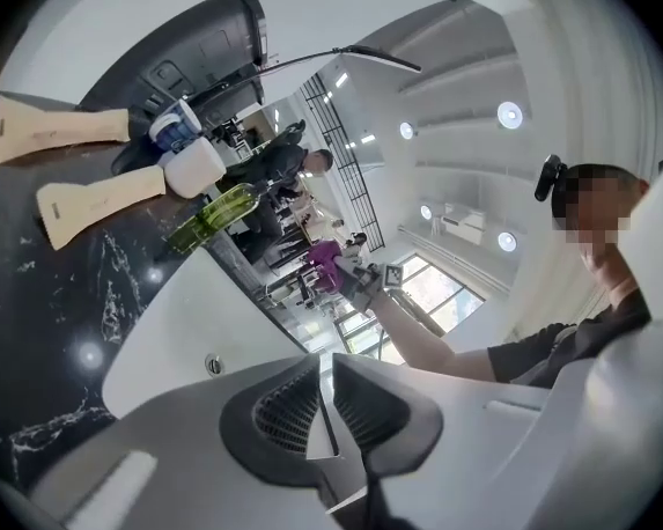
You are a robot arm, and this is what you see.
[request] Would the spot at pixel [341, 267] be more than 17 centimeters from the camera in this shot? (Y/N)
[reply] Y
